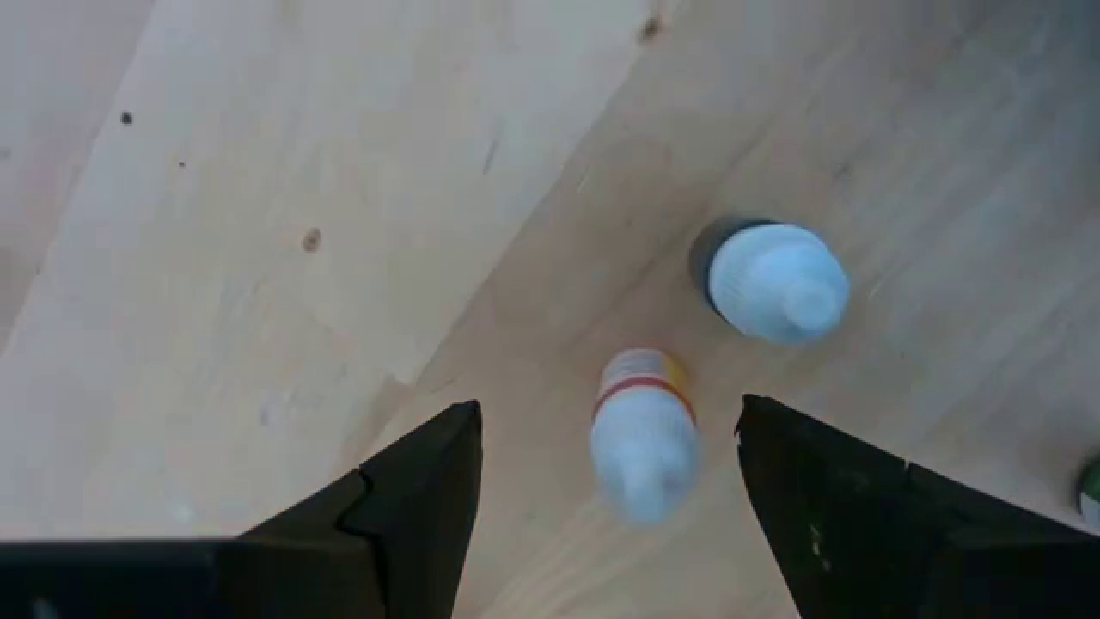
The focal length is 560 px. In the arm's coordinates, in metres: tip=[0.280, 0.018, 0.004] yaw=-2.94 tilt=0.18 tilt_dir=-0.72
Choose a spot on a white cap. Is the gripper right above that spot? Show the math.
White cap: at (777, 281)
Where the gripper would land: (606, 412)
Error right in the picture ≈ 0.022 m
Error up in the picture ≈ 0.031 m
Picture right, in the arm's axes = (cos(yaw), sin(yaw)) = (cos(-2.94), sin(-2.94)) = (-0.980, -0.200)
Picture up, in the arm's axes = (-sin(yaw), cos(yaw)) = (0.200, -0.980)
Move = error right * picture right + error up * picture up = 0.022 * (-0.980, -0.200) + 0.031 * (0.200, -0.980) = (-0.015, -0.035) m
Target = tip + move = (0.280, 0.018) + (-0.015, -0.035) = (0.265, -0.017) m
Distance to move = sqrt((-0.015)^2 + (-0.035)^2) = 0.038 m
Lined up (within 0.02 m)? 0.038 >= 0.02, so no
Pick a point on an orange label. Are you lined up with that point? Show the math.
Orange label: at (669, 372)
Where the gripper would land: (606, 412)
Error right in the picture ≈ 0.012 m
Error up in the picture ≈ 0.009 m
Picture right, in the arm's axes = (cos(yaw), sin(yaw)) = (cos(-2.94), sin(-2.94)) = (-0.980, -0.200)
Picture up, in the arm's axes = (-sin(yaw), cos(yaw)) = (0.200, -0.980)
Move = error right * picture right + error up * picture up = 0.012 * (-0.980, -0.200) + 0.009 * (0.200, -0.980) = (-0.010, -0.011) m
Target = tip + move = (0.280, 0.018) + (-0.010, -0.011) = (0.270, 0.007) m
Distance to move = sqrt((-0.010)^2 + (-0.011)^2) = 0.015 m
Lined up (within 0.02 m)? 0.015 < 0.02, so yes
